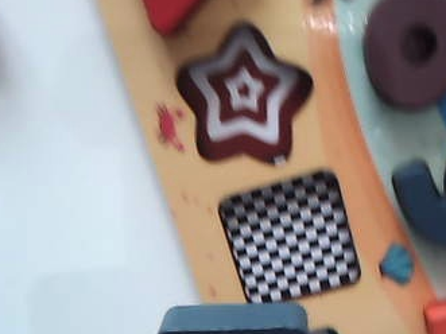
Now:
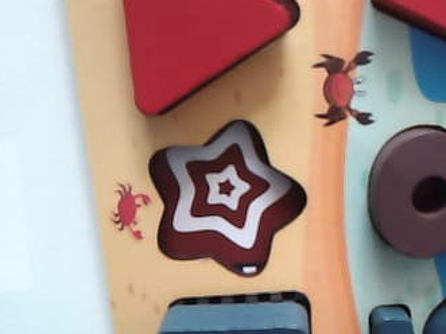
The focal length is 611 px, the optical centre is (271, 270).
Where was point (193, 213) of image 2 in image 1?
[222, 120]
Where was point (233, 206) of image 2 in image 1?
[254, 107]
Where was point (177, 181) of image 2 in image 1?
[202, 93]
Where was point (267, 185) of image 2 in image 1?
[277, 79]
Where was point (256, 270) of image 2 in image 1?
[285, 159]
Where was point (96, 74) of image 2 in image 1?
[117, 15]
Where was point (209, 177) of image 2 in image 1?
[228, 83]
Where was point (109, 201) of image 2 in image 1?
[152, 123]
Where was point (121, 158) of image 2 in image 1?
[153, 80]
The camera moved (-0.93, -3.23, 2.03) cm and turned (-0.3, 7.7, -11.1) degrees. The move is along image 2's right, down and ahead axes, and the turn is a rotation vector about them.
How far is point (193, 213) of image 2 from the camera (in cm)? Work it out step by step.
Match in image 1: (222, 120)
Lens distortion: small
Corrected for the turn = (222, 120) rotated by (0.3, -7.7, 11.1) degrees = (169, 99)
Disparity in y = 99 - 213 = -114 px
Pixels from centre = 99 - 270 = -171 px
Depth = (focal length × move down - pixels from centre × move ahead) / disparity = (611 × (-3.23) - (-171) × 2.03) / (-114) = (-1973.53 - (-347.13)) / (-114) = -1626.4 / (-114) = 14.3 cm
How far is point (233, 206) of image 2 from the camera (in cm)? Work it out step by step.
Match in image 1: (254, 107)
Lens distortion: small
Corrected for the turn = (254, 107) rotated by (0.3, -7.7, 11.1) degrees = (204, 94)
Disparity in y = 94 - 206 = -112 px
Pixels from centre = 94 - 270 = -176 px
Depth = (focal length × move down - pixels from centre × move ahead) / disparity = (611 × (-3.23) - (-176) × 2.03) / (-112) = (-1973.53 - (-357.28)) / (-112) = -1616.25 / (-112) = 14.4 cm
